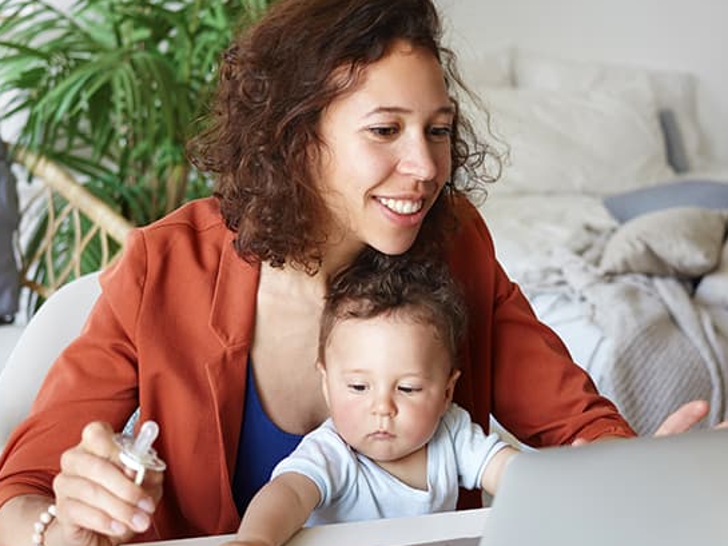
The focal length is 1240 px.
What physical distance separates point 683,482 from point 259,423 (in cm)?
63

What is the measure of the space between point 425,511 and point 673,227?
6.23 ft

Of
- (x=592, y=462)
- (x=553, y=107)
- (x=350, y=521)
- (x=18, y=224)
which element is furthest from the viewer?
(x=553, y=107)

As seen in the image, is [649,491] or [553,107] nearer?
[649,491]

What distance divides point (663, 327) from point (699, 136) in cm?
201

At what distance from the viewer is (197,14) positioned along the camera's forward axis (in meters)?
3.21

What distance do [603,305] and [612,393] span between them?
0.23 m

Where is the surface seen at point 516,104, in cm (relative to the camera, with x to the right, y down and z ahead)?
(50, -55, 405)

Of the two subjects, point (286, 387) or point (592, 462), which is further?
point (286, 387)

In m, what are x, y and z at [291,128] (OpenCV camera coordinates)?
(-0.08, -0.16, 1.36)

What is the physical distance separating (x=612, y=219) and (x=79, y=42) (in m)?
1.52

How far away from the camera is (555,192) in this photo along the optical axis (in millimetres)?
3913

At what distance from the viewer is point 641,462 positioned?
0.84 meters

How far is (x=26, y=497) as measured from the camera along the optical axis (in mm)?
1202

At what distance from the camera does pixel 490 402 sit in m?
1.55

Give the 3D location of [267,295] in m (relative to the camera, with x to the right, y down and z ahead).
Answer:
(-0.11, 0.03, 1.45)

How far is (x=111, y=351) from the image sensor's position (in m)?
1.34

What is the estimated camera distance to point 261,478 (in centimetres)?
140

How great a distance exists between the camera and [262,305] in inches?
57.0

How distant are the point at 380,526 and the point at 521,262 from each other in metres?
1.92

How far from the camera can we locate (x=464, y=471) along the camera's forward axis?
1361mm

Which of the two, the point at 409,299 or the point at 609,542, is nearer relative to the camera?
the point at 609,542

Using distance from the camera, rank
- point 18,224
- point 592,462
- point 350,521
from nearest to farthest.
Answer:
point 592,462 < point 350,521 < point 18,224
